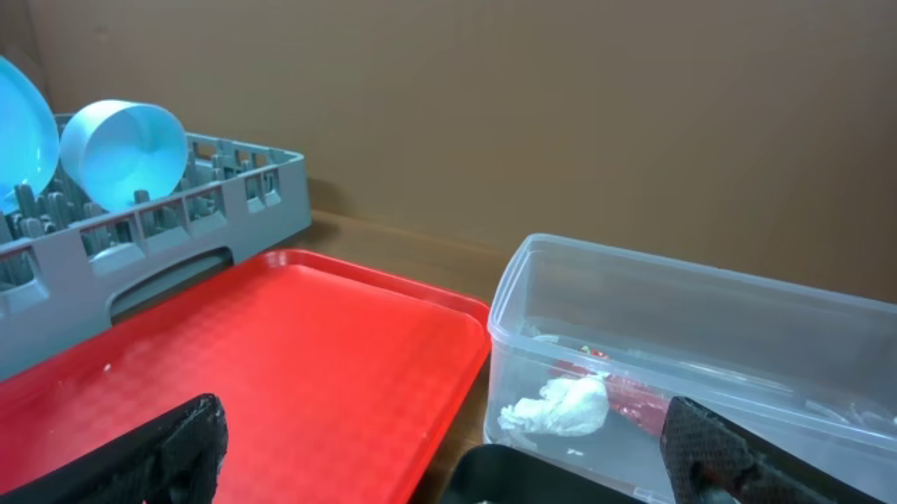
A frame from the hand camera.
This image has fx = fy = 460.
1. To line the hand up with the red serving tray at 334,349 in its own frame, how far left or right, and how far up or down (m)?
Left 0.099 m and down 0.175 m
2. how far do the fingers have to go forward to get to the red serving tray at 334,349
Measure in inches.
About 10.1 in
